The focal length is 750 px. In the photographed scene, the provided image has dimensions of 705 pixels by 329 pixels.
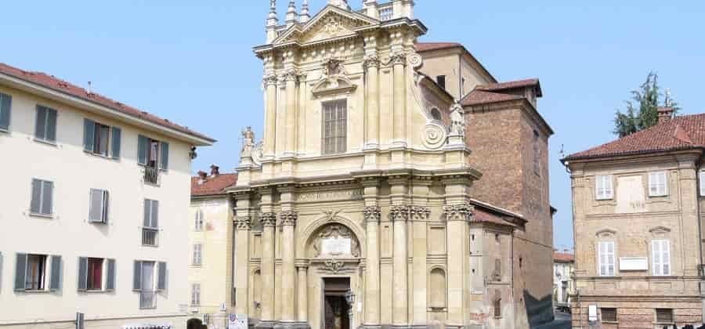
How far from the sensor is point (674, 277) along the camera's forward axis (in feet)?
102

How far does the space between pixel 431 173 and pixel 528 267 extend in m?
14.2

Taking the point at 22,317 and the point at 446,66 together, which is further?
the point at 446,66

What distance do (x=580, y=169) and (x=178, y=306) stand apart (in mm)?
18833

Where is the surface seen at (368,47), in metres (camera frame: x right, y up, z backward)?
(0.74, 5.42, -34.53)

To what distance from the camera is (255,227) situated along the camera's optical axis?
122 feet

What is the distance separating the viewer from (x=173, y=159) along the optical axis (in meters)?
26.5

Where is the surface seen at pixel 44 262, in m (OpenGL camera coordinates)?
(-8.74, -2.79, -21.14)

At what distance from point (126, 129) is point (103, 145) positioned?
3.59 feet

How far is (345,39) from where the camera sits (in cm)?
3544

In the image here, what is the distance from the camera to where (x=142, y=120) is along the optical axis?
2442cm

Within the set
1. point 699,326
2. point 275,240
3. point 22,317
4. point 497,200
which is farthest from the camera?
point 497,200

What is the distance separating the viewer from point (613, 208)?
32.8 meters

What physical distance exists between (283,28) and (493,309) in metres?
17.3

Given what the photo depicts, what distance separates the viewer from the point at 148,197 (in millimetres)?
24969

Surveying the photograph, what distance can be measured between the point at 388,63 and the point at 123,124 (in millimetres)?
13863

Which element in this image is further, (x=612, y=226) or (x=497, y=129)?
(x=497, y=129)

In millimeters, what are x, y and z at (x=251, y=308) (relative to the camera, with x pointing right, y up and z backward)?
(-4950, -7014, -36375)

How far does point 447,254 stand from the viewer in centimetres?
3191

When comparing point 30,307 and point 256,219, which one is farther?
point 256,219

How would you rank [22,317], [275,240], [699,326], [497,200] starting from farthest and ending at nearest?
[497,200] → [275,240] → [699,326] → [22,317]

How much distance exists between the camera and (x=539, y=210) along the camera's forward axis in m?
47.7

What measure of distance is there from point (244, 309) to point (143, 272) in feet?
40.8
